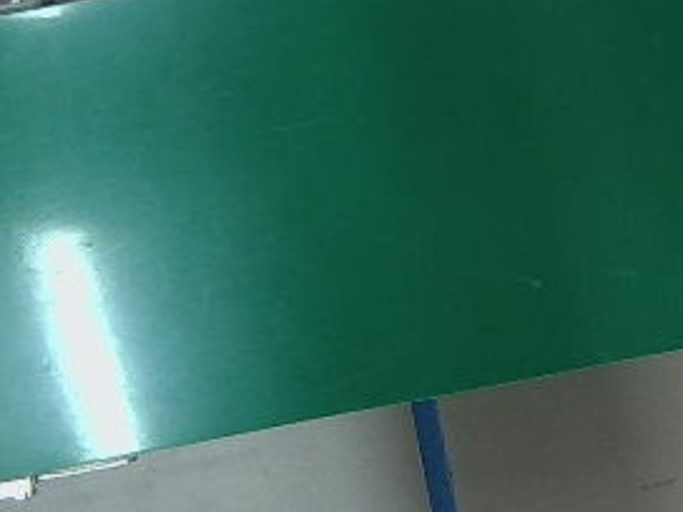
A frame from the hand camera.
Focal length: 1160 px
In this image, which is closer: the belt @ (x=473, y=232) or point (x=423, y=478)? The belt @ (x=473, y=232).
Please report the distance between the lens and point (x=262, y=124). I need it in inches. 14.9 in.
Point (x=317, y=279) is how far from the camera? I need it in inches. 15.2 in.
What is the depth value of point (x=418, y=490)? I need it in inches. 18.6 in.
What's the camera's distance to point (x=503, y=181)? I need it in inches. 15.1 in.
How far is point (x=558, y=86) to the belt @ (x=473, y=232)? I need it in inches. 2.2 in.
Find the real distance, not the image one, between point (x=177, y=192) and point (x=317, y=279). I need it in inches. 2.1 in.
